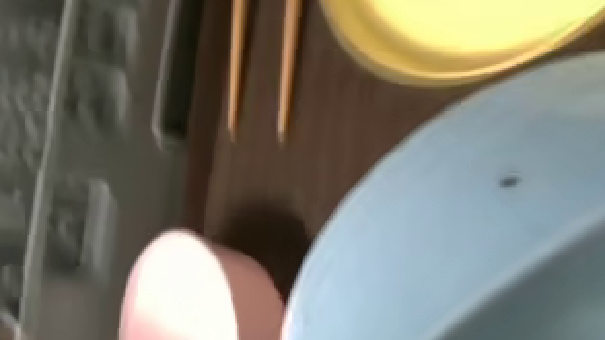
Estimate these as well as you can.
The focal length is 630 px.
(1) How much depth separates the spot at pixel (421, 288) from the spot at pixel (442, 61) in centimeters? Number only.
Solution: 20.8
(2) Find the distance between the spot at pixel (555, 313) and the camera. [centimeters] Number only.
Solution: 12.5
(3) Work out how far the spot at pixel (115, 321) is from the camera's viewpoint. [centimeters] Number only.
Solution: 40.1
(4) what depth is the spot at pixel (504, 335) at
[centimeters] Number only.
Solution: 12.5
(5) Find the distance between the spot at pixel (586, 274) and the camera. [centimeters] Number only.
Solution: 12.2
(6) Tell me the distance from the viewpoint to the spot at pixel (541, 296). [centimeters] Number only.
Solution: 12.4
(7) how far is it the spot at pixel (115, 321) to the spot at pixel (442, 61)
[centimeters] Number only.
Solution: 26.3
